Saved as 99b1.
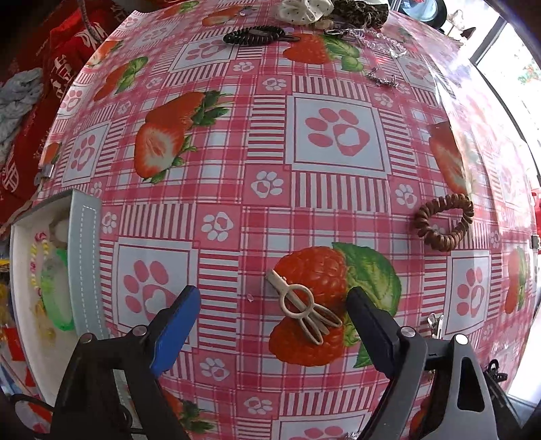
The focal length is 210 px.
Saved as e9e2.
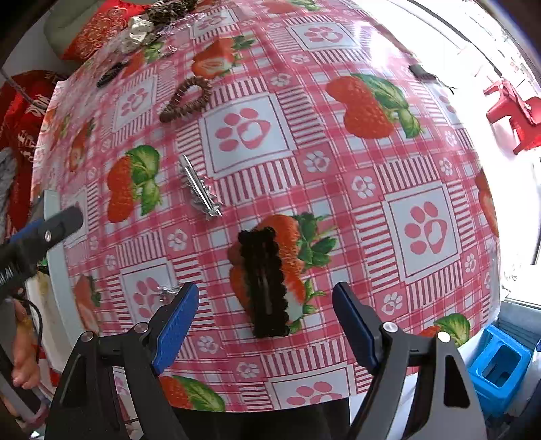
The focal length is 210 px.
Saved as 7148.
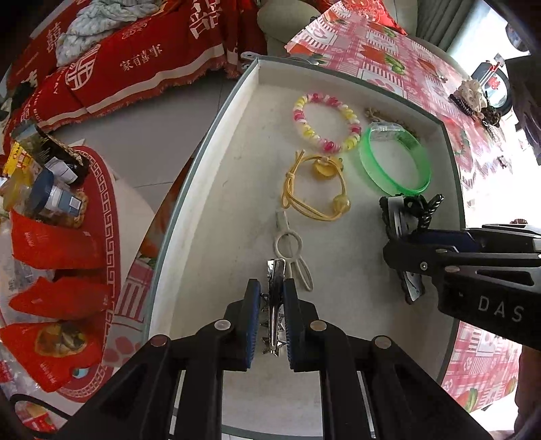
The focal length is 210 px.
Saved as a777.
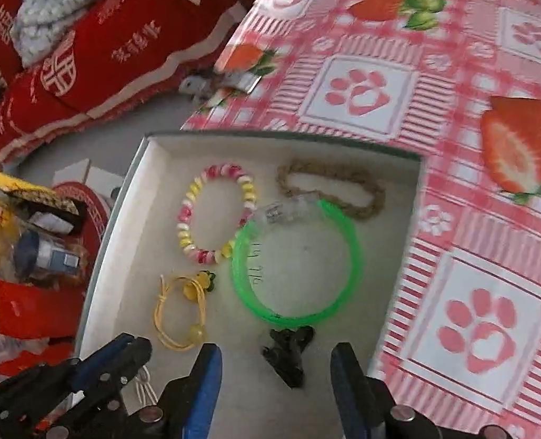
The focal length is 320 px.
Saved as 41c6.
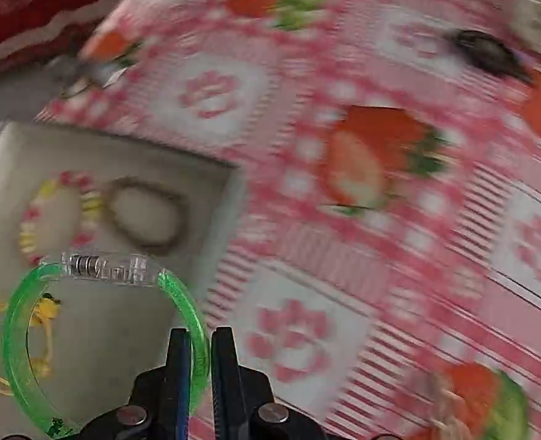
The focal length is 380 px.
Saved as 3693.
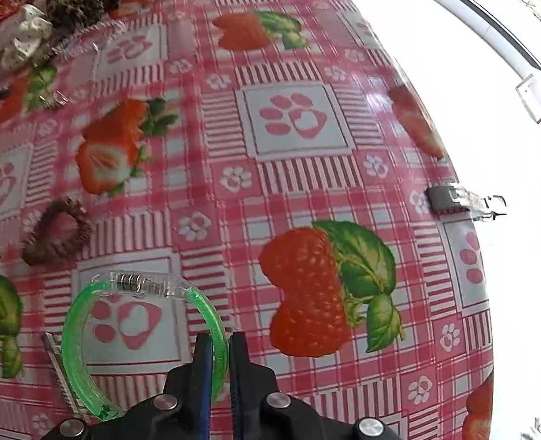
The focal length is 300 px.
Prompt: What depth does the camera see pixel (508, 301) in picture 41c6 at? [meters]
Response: 0.196

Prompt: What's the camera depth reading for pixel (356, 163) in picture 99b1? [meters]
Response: 0.130

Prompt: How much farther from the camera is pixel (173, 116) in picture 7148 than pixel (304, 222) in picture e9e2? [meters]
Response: 0.650

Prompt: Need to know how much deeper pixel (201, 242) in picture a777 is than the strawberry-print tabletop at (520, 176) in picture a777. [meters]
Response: 0.071

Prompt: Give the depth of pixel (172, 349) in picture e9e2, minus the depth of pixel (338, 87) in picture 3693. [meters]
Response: -0.161

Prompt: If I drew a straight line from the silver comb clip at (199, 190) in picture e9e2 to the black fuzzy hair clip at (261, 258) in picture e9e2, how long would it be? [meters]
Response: 0.073

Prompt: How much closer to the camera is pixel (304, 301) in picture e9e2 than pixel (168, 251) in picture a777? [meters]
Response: 0.092

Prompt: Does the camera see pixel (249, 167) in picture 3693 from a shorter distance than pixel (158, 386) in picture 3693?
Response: no

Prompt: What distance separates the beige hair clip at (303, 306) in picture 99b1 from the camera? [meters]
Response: 0.115

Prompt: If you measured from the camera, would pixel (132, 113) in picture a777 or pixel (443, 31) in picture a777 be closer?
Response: pixel (443, 31) in picture a777

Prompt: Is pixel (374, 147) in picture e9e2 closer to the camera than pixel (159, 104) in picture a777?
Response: yes

